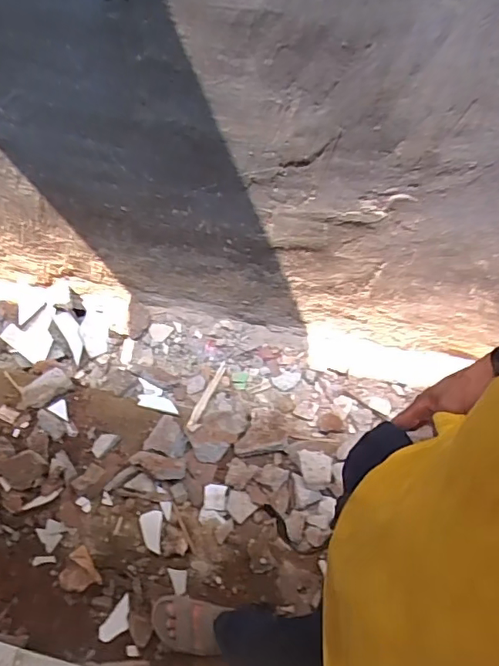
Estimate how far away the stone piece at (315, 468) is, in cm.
136.5
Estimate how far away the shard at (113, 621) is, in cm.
132.3
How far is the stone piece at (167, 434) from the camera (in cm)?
145.2
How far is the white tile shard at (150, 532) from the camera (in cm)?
134.1
